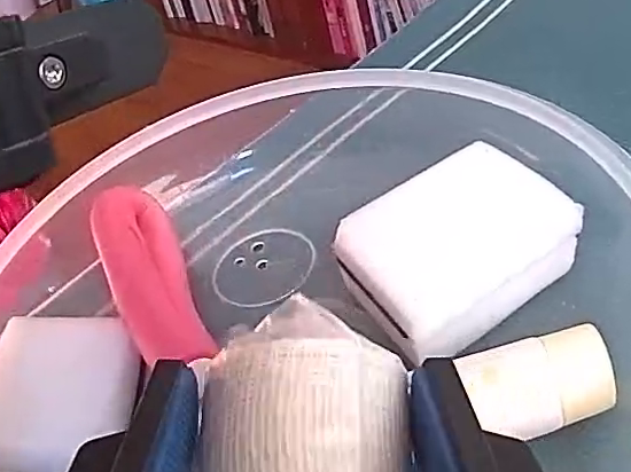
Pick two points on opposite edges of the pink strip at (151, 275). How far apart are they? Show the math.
True span ~ 2.5 cm
Opposite edges: (110, 291), (185, 263)
Span in the image = sqrt((185 - 110)**2 + (291 - 263)**2) = 80 px
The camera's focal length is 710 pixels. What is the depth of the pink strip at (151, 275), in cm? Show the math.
Depth = focal length * true span / span in the image = 710 * 2.5 / 80 = 22.2 cm
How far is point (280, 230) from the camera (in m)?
0.25
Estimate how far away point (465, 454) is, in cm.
8.9
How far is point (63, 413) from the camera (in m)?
0.18
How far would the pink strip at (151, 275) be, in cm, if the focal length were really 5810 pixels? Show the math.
Depth = focal length * true span / span in the image = 5810 * 2.5 / 80 = 181.6 cm
